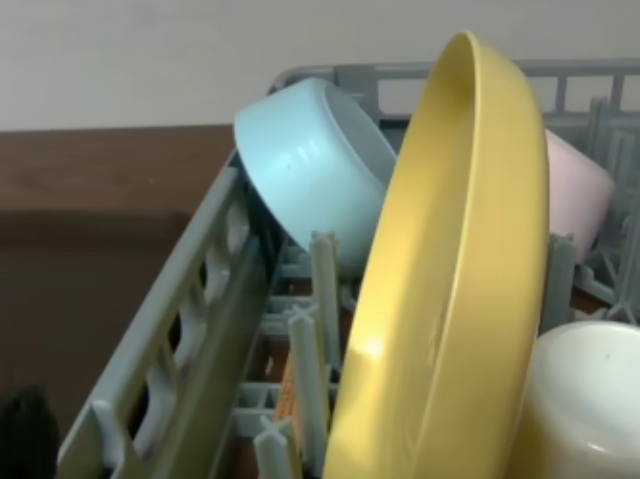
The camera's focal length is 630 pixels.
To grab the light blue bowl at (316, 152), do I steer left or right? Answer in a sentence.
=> In this image, the light blue bowl at (316, 152) sits on the gripper's left.
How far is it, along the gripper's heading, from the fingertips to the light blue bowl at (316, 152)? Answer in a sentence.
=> Projected onto the approach axis, the distance from the fingertips to the light blue bowl at (316, 152) comes to 9in.
